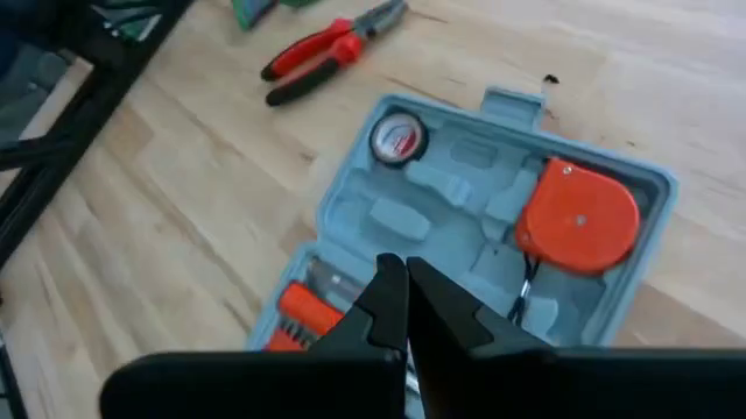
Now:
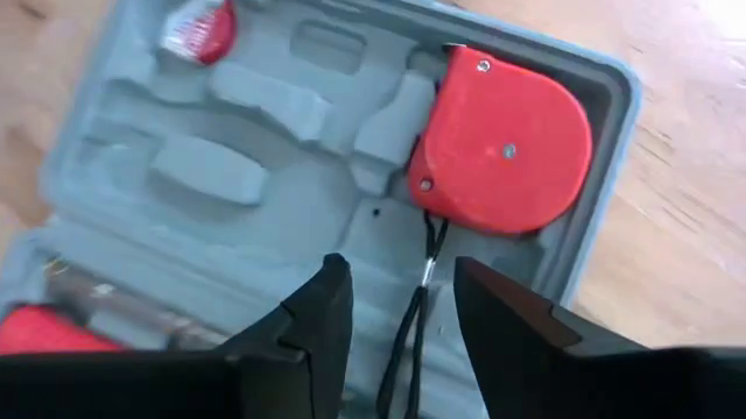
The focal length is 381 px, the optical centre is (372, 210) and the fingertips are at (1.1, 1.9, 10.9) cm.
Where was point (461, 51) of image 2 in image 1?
[553, 162]
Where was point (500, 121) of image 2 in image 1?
[575, 203]
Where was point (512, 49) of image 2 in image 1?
[589, 159]
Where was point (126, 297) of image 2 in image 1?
[348, 284]
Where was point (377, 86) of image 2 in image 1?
[501, 177]
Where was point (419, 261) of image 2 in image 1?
[521, 283]
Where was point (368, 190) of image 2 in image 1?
[491, 238]
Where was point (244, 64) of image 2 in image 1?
[423, 161]
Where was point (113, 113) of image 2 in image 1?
[351, 185]
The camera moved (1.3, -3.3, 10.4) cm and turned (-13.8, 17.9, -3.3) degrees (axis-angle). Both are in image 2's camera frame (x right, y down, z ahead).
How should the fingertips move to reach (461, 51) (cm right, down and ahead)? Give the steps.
Same point in image 1: (553, 162)
Lens distortion: too large to triangulate
Depth ~ 13.4 cm
Right of the camera = (x - centre x) * depth / focal length = (461 - 372) * 13.4 / 381 = 3.1 cm
Down from the camera = (y - centre y) * depth / focal length = (51 - 210) * 13.4 / 381 = -5.6 cm
From the fingertips = (right, down, depth) - fingertips = (3.1, -5.6, 13.4) - (1.1, 1.9, 10.9) = (2.0, -7.5, 2.5) cm
Between the fingers? no
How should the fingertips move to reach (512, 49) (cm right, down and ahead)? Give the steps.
Same point in image 1: (589, 159)
Lens distortion: too large to triangulate
Depth ~ 13.7 cm
Right of the camera = (x - centre x) * depth / focal length = (512 - 372) * 13.7 / 381 = 5.0 cm
Down from the camera = (y - centre y) * depth / focal length = (49 - 210) * 13.7 / 381 = -5.8 cm
From the fingertips = (right, down, depth) - fingertips = (5.0, -5.8, 13.7) - (1.1, 1.9, 10.9) = (3.9, -7.7, 2.8) cm
Between the fingers? no
